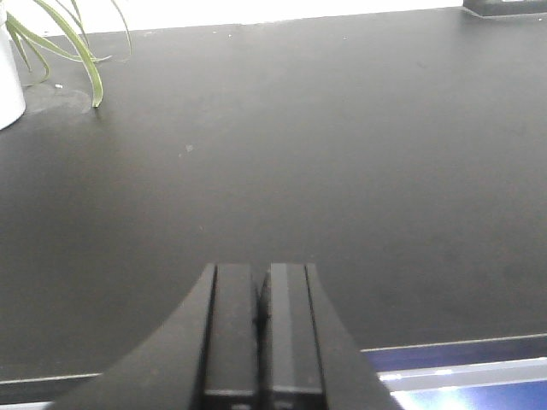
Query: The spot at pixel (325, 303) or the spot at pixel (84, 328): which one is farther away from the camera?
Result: The spot at pixel (84, 328)
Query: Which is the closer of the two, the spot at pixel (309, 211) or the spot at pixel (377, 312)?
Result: The spot at pixel (377, 312)
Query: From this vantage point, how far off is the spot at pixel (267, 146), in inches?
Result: Approximately 17.5 inches
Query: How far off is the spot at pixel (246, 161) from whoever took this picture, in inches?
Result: Approximately 16.6 inches
